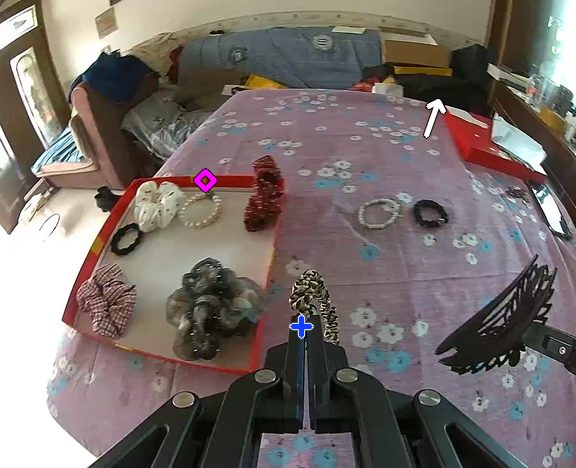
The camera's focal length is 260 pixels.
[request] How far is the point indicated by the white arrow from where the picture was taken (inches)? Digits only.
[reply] 41.2
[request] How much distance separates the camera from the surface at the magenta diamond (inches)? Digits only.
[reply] 15.2
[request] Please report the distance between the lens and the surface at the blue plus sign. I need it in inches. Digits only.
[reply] 4.2
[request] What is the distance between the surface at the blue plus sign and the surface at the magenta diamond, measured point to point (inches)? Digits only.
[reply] 13.1
